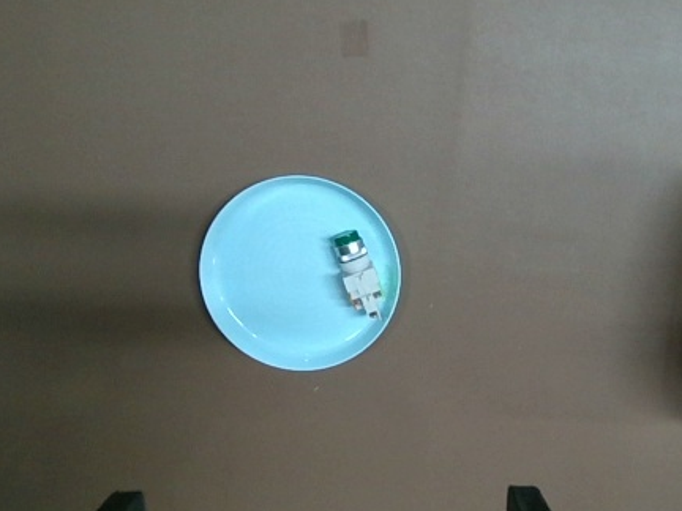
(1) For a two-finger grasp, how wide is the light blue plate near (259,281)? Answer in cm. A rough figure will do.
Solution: 19 cm.
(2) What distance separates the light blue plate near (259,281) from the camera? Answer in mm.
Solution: 576 mm.
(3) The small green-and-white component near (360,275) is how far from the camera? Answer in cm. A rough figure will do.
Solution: 54 cm.
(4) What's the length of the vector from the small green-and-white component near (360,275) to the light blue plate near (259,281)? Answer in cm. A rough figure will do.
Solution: 10 cm.
